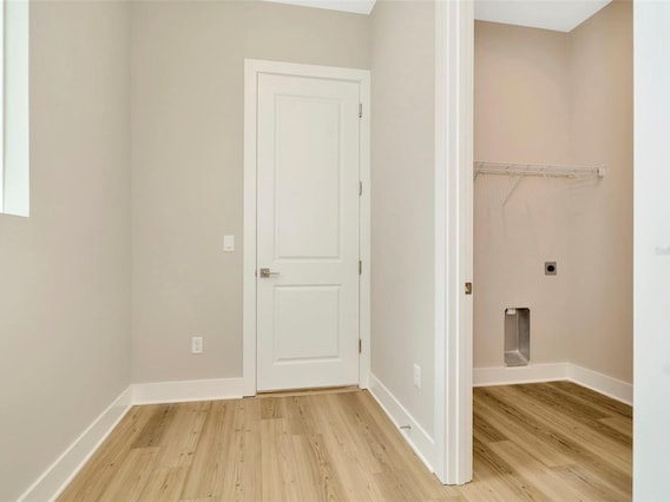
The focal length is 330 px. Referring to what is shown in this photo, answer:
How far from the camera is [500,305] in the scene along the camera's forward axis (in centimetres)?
277

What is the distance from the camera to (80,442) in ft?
5.19

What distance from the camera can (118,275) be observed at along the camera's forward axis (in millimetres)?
2070

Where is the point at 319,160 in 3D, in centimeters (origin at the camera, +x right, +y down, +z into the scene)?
(-13, -69, 256)

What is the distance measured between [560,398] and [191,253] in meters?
2.85

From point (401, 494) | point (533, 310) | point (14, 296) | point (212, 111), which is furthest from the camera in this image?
point (533, 310)

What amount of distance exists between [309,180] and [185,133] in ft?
3.10

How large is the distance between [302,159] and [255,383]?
171 centimetres

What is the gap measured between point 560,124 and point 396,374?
2.47m

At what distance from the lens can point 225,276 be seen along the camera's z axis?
7.92 feet

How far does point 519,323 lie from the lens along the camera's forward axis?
2873mm

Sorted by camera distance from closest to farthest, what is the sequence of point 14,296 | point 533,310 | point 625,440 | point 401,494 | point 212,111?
point 14,296
point 401,494
point 625,440
point 212,111
point 533,310

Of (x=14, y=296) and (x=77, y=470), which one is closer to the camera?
(x=14, y=296)

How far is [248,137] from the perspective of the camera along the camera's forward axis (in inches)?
95.5

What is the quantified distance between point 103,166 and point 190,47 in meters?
1.12

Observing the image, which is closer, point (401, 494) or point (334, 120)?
point (401, 494)

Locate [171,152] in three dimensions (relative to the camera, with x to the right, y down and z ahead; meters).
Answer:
(-1.17, -0.70, 2.33)

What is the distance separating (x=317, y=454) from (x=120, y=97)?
245 cm

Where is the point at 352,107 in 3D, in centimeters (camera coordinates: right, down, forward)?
(13, -111, 261)

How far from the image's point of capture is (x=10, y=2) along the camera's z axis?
1.21 metres

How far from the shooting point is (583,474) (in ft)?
5.37

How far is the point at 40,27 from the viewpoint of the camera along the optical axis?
51.7 inches
